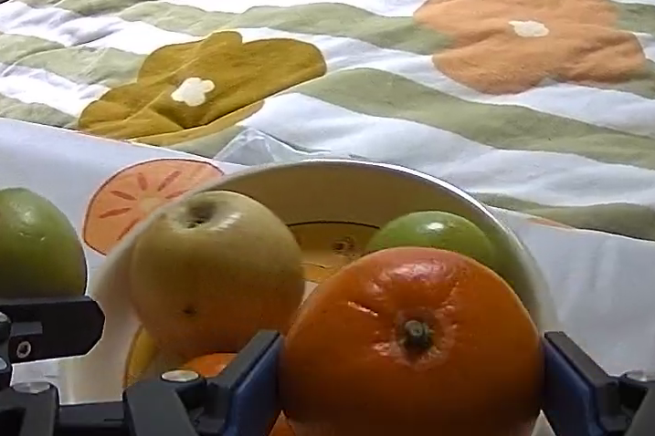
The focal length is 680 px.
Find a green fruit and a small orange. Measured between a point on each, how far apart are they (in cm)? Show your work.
Green fruit: pixel (10, 245), depth ≈ 17.7 cm
Small orange: pixel (410, 361), depth ≈ 11.2 cm
Offset across the image ≈ 11.8 cm
Depth offset = 17.7 − 11.2 = 6.5 cm
Total distance = √(offset across the image² + depth offset²) = √(11.8² + 6.5²) = 13.5 cm
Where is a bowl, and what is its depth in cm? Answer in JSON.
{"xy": [334, 204], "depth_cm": 32.9}
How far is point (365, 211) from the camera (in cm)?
32.7
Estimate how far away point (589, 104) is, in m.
0.714
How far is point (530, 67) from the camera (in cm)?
76.5
